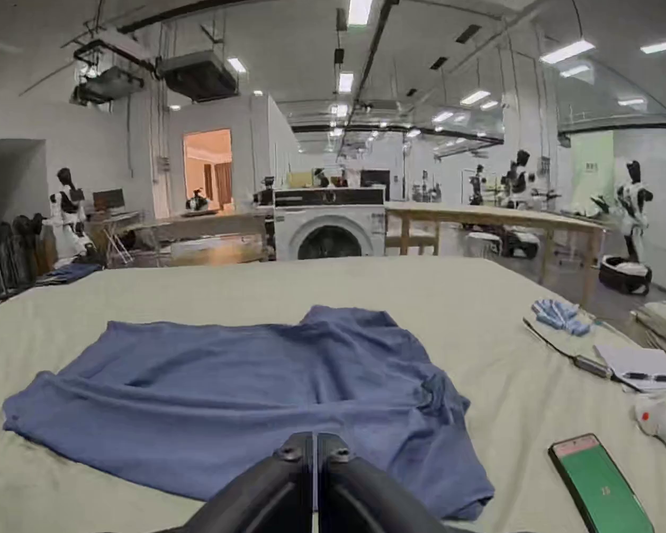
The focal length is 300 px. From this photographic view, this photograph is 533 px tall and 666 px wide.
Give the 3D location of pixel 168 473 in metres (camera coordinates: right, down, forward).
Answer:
(-0.161, 0.199, 0.216)

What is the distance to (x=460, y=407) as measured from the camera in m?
0.312

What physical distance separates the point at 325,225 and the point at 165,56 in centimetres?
625.0

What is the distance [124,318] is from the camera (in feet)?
1.941

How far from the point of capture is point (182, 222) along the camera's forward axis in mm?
1585

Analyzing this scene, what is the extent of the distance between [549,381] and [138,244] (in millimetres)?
6404

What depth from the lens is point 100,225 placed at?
12.409ft

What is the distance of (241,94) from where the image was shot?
579.3 centimetres

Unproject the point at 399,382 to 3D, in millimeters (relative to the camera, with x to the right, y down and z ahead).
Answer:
(87, 145, 356)

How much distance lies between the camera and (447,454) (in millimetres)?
248

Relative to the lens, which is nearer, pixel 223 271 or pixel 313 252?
pixel 223 271

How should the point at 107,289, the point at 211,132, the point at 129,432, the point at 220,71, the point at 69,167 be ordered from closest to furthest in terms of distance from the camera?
1. the point at 129,432
2. the point at 107,289
3. the point at 69,167
4. the point at 220,71
5. the point at 211,132

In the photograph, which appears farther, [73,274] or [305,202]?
[305,202]

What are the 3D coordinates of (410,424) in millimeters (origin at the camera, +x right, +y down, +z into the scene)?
(86, 166, 285)

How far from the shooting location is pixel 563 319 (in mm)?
571

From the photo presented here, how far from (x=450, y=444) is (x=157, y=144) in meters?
7.000

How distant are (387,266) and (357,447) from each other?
833 millimetres

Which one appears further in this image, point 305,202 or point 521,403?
point 305,202

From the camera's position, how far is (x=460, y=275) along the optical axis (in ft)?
3.078

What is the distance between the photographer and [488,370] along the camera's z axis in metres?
0.404

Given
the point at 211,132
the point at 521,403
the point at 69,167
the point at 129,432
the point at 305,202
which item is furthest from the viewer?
the point at 211,132

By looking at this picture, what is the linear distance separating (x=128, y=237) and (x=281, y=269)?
537.3 centimetres

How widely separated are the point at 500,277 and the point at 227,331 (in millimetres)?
859
